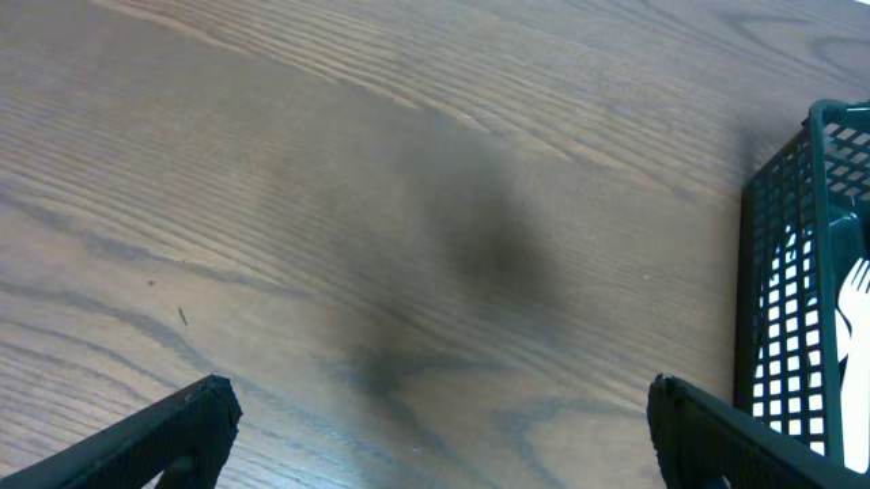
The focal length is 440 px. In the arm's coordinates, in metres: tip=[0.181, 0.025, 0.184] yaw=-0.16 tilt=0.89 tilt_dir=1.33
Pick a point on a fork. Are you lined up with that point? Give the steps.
Fork: at (850, 298)
Going straight down, the gripper lands at: (401, 431)
Offset right in the picture ≈ 0.338 m
Offset up in the picture ≈ 0.097 m
Picture right, in the arm's axes = (cos(yaw), sin(yaw)) = (cos(-0.16), sin(-0.16)) = (0.987, -0.159)
Picture up, in the arm's axes = (-sin(yaw), cos(yaw)) = (0.159, 0.987)
Move = offset right × picture right + offset up × picture up = 0.338 × (0.987, -0.159) + 0.097 × (0.159, 0.987) = (0.349, 0.042) m
Goal = tip + move = (0.181, 0.025) + (0.349, 0.042) = (0.530, 0.067) m
Distance to move = √(0.349² + 0.042²) = 0.352 m
Lined up (within 0.02 m)? 0.352 ≥ 0.02, so no
